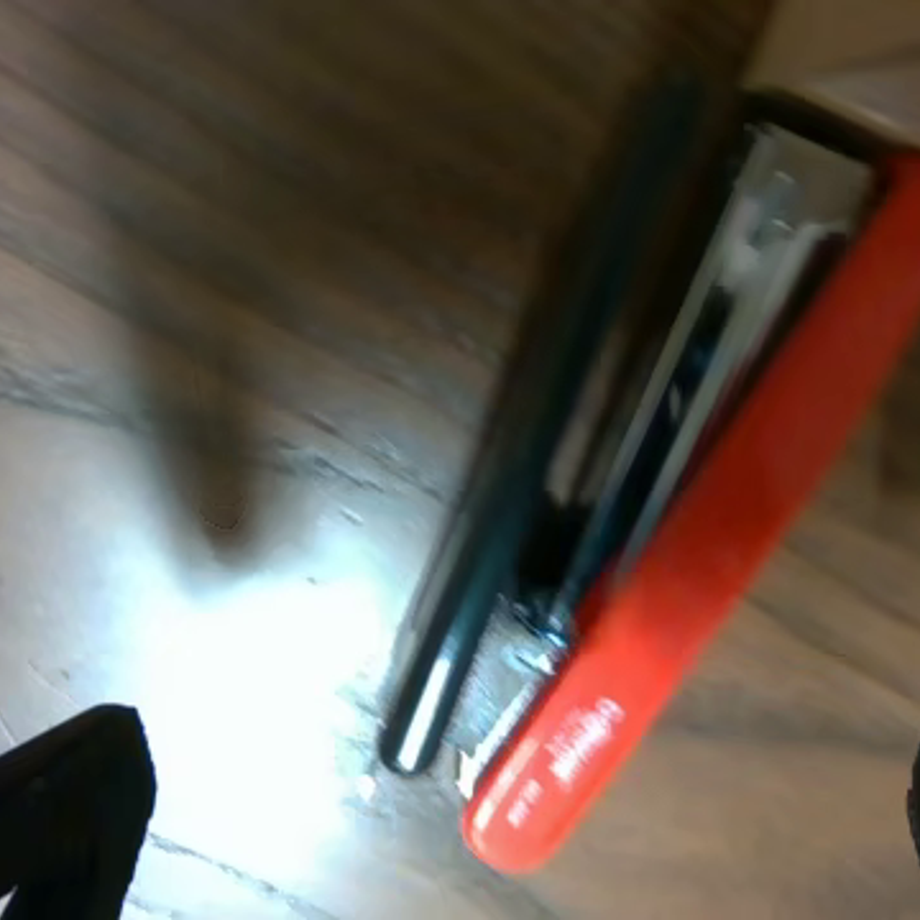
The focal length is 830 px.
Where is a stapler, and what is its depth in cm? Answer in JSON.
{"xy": [612, 566], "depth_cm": 10.1}
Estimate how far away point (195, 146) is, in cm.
9.8
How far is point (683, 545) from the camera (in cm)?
9.7
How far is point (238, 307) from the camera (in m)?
0.105
